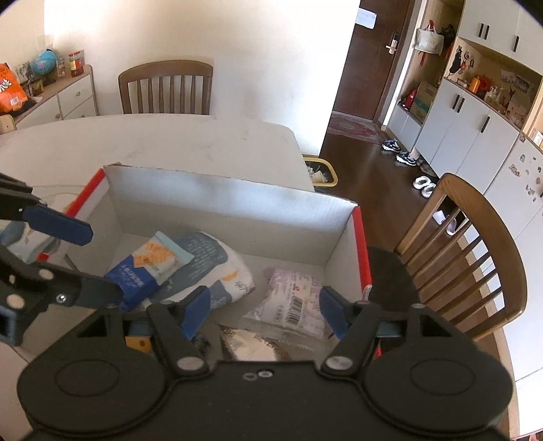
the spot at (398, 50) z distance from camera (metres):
1.951
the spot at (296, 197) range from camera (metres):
0.239
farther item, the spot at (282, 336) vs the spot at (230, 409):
spot at (282, 336)
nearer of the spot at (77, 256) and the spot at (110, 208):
spot at (77, 256)
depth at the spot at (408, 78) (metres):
2.064
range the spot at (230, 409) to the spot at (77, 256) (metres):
0.241
